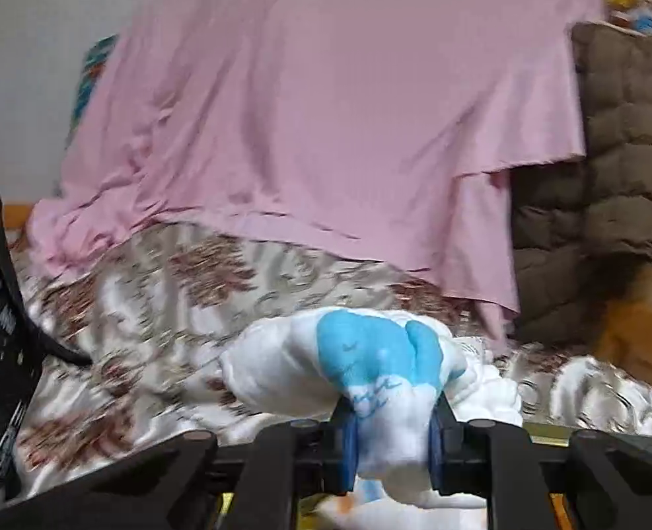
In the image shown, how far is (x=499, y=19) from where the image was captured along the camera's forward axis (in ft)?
3.603

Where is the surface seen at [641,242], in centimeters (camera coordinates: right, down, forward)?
(43.7, -3.5, 58.4)

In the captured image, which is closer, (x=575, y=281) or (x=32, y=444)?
(x=32, y=444)

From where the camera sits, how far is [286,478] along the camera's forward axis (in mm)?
74

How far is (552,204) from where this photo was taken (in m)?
0.804

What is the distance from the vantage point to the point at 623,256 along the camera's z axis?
2.034 ft

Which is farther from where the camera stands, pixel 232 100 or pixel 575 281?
pixel 232 100

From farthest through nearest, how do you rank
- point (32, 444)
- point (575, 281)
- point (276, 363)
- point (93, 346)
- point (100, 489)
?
point (575, 281)
point (93, 346)
point (32, 444)
point (276, 363)
point (100, 489)

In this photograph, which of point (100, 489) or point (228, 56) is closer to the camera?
point (100, 489)

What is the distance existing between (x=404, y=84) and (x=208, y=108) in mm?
477

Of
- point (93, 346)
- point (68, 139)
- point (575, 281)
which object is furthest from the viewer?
point (68, 139)

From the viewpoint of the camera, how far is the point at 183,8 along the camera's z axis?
1.170m

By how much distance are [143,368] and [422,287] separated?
1.502 feet

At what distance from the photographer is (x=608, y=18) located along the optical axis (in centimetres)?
110.4

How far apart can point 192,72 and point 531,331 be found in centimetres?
99.3

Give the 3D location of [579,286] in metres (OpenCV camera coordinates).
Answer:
(0.410, 0.033, 0.723)

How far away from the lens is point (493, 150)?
0.847m

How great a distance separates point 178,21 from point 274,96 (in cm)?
38.9

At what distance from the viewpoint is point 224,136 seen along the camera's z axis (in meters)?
1.145

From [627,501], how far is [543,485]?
14mm

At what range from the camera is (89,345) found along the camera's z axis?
594 millimetres

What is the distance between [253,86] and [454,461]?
116.6 centimetres

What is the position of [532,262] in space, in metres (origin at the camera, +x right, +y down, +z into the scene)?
(0.354, -0.007, 0.791)
